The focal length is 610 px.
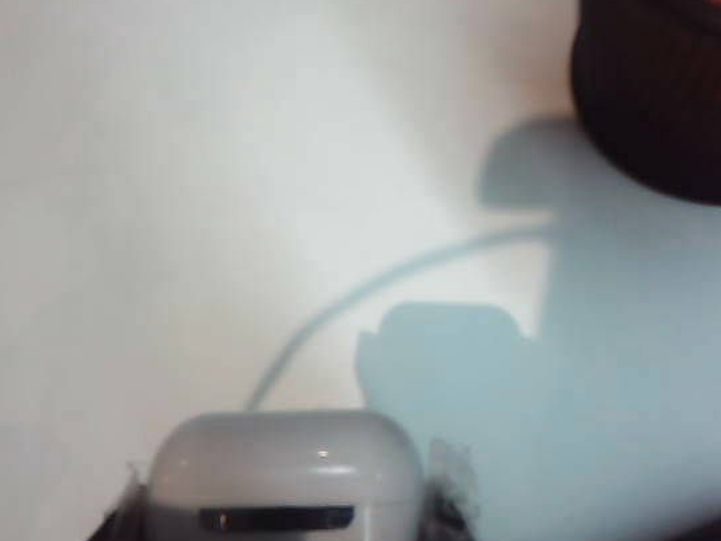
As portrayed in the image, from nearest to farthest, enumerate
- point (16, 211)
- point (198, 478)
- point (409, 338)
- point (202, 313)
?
point (198, 478), point (409, 338), point (202, 313), point (16, 211)

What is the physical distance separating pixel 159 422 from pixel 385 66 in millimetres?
150

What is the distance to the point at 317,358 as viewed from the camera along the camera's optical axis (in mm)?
204

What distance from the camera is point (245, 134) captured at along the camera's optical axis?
22.4 centimetres

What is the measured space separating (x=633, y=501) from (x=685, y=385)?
35 millimetres

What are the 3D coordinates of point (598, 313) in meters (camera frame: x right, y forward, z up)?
(0.069, 0.177, -0.012)

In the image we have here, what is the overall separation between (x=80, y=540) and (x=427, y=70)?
21.1 cm

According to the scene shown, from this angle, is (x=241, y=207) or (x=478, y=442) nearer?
(x=478, y=442)

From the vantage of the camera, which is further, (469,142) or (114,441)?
(114,441)

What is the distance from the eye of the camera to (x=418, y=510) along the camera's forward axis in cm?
9.8

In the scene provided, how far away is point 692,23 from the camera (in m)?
0.092

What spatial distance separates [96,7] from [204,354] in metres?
0.158

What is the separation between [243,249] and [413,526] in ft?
0.458

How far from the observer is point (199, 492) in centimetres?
9.3

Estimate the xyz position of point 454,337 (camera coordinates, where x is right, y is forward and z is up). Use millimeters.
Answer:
(29, 190, -21)

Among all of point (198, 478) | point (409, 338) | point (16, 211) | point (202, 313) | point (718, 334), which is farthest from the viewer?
point (16, 211)

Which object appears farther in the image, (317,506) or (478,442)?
(478,442)

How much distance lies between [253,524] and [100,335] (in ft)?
0.541

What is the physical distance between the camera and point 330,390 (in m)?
0.201

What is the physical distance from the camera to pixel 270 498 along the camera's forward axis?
9.4 cm

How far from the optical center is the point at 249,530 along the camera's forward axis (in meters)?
0.093

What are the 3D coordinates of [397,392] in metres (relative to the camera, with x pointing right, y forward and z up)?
(0.012, 0.193, -0.038)

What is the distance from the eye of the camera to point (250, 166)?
0.727 feet
